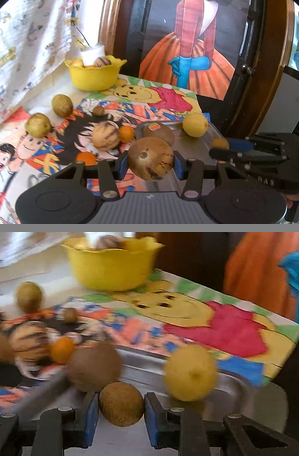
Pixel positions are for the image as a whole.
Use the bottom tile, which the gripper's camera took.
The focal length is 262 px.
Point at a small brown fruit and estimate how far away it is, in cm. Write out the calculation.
Position in the image: (121, 403)
Edge pixels: (105, 387), (138, 421)
Size in the image = sqrt((138 - 105)^2 + (421 - 387)^2) = 47 px
Physical size: about 2.5 cm
Depth = focal length * physical size / size in the image = 262 * 2.5 / 47 = 13.9 cm
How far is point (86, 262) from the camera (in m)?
0.487
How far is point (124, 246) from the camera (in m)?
0.480
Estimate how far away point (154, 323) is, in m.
0.392
